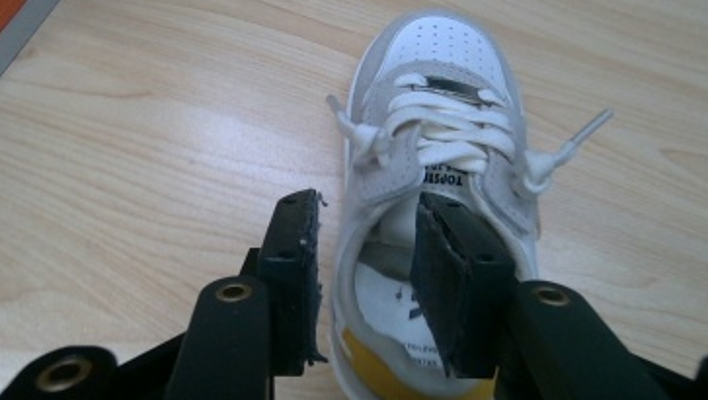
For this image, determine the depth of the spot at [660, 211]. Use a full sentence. Looking through the camera, the spot at [660, 211] is about 19.0cm away.
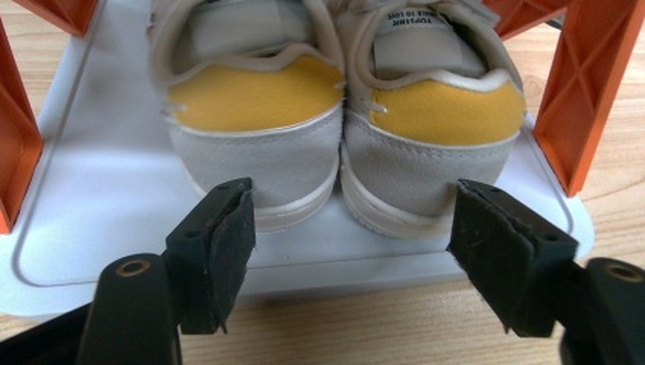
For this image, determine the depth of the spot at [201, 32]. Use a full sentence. Looking through the camera, the spot at [201, 32] is about 10.4cm away.
